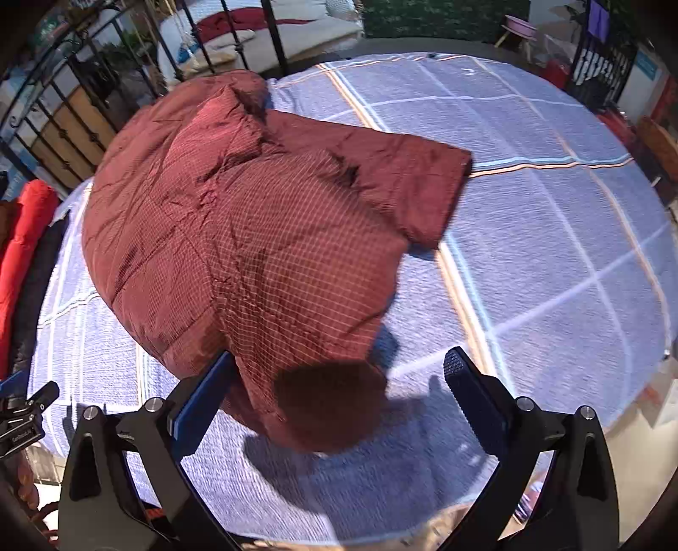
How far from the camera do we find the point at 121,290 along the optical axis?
150 mm

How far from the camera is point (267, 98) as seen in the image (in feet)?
1.170

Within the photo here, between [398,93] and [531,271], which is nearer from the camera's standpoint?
[531,271]

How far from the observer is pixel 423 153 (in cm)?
22.5

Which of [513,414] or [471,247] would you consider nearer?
[513,414]

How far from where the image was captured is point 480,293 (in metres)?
0.180

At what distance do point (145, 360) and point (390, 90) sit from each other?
1.537ft

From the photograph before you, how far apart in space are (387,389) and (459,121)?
317mm

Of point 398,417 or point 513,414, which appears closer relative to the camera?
point 513,414

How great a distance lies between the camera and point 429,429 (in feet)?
0.504

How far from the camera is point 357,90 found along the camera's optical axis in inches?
12.64

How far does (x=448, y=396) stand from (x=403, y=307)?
0.248 ft

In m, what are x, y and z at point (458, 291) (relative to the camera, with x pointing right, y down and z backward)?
(0.094, 0.011, -0.187)

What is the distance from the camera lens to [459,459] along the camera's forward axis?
0.459 ft

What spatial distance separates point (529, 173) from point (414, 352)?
23.9 cm

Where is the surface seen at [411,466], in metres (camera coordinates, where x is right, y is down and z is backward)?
(0.053, 0.135, -0.145)

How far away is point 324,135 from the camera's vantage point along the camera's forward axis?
0.263 m
